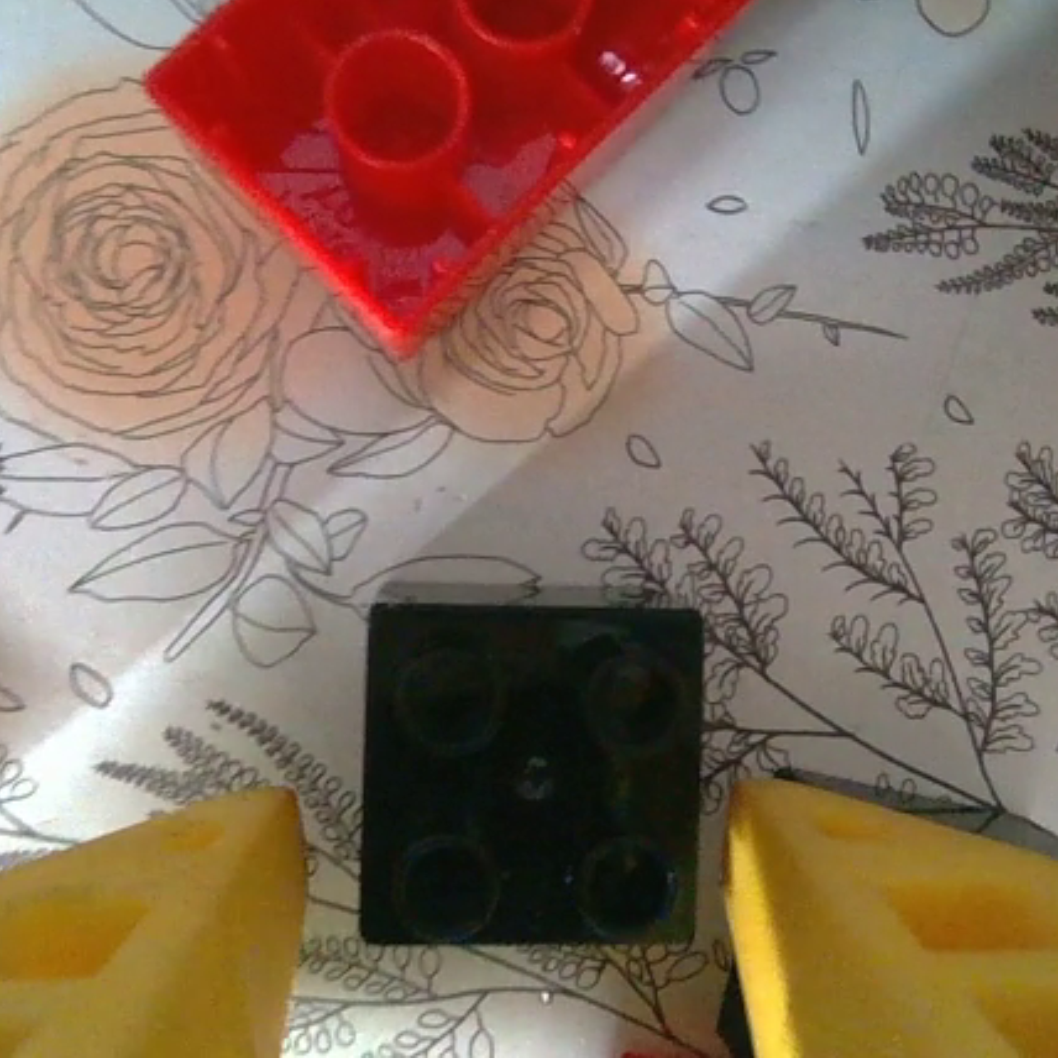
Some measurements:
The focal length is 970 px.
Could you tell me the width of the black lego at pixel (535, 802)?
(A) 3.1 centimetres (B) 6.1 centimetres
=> (A)
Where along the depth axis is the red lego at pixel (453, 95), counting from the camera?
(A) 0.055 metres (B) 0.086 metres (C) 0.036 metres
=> (B)
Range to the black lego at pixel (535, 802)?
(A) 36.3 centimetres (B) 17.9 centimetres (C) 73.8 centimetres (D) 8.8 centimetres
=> (D)
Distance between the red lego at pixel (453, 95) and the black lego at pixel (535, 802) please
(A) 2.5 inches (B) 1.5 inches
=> (A)
